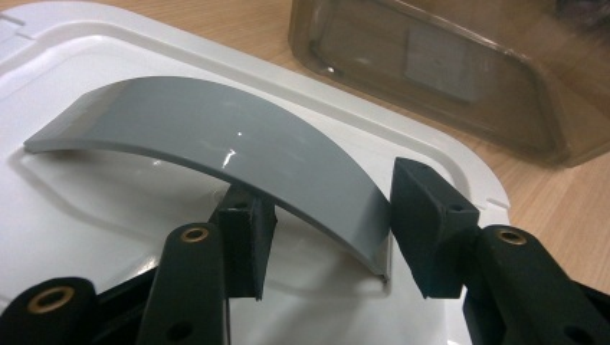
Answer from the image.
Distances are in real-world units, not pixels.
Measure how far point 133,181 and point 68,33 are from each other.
9.3 cm

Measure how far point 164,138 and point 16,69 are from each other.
10.1 cm

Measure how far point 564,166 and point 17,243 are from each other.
27.1 cm

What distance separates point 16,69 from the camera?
12.5 cm

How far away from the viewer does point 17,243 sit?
8.8 cm

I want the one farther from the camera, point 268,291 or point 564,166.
Point 564,166

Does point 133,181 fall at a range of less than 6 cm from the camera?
No

